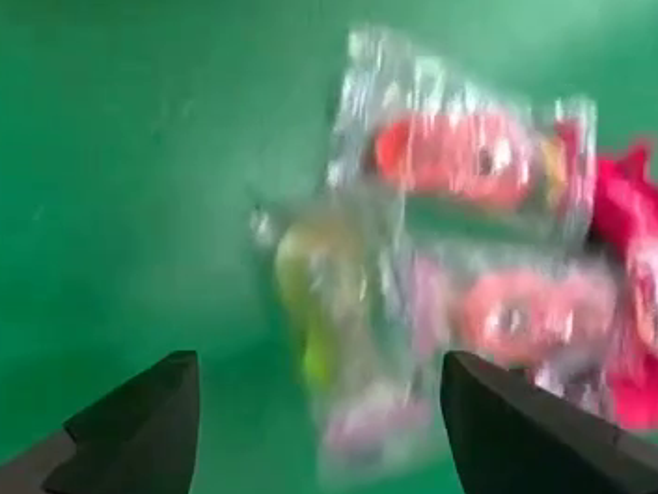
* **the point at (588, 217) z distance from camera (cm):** 17.4
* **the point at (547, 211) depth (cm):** 17.1
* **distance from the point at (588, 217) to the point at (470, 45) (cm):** 5.7
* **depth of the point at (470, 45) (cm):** 16.7
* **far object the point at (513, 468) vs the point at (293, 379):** point at (293, 379)
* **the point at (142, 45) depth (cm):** 12.9
